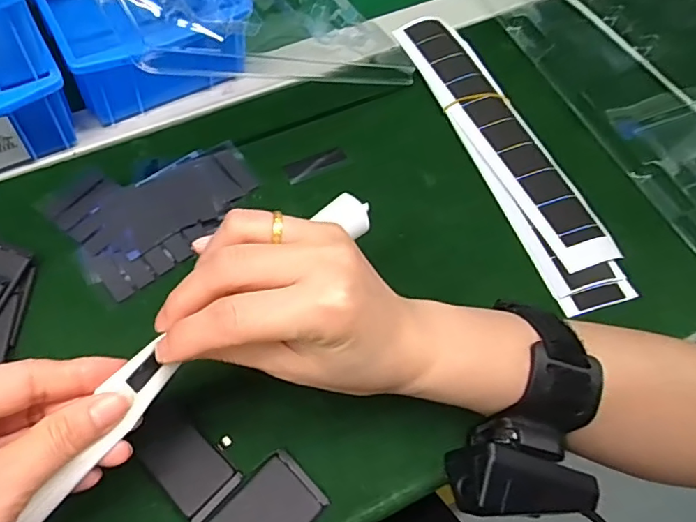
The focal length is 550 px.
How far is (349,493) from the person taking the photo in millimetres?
290

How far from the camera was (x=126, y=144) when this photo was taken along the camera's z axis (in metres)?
0.390

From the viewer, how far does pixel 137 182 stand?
1.211ft

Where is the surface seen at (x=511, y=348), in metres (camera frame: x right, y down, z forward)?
(0.077, 0.042, 0.274)

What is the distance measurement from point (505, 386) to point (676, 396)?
8.1 cm

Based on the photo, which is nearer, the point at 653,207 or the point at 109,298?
the point at 109,298

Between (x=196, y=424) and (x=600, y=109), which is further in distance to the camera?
(x=600, y=109)

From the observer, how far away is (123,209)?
0.358m

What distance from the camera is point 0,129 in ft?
1.095

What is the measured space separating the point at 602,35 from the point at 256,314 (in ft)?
1.566

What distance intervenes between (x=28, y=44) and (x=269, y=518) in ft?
0.987

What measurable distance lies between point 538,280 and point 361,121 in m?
0.174

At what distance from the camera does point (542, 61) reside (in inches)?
19.17

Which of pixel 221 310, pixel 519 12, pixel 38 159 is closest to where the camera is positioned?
pixel 221 310

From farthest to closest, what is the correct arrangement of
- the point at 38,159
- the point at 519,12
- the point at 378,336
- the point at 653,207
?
1. the point at 519,12
2. the point at 653,207
3. the point at 38,159
4. the point at 378,336

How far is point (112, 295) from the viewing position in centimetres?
32.7

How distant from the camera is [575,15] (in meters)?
0.538

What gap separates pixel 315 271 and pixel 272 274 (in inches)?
0.66

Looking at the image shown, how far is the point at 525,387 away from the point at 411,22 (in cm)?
34.5

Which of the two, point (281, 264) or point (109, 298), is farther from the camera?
point (109, 298)

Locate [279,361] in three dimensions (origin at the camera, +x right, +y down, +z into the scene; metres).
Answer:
(-0.030, 0.043, 0.234)

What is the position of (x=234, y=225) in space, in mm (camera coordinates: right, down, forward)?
(-47, -15, 223)

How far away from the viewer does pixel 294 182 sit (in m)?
0.394
